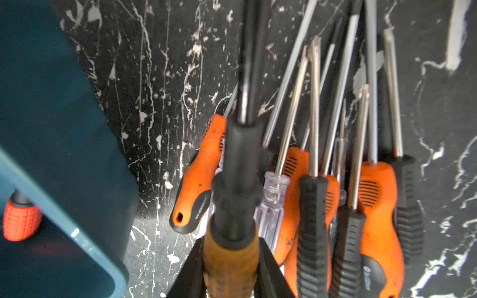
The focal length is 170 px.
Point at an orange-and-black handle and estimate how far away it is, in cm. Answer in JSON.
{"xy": [192, 199], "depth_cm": 11.0}
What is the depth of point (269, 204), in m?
0.11
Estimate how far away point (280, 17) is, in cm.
9.8
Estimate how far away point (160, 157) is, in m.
0.13
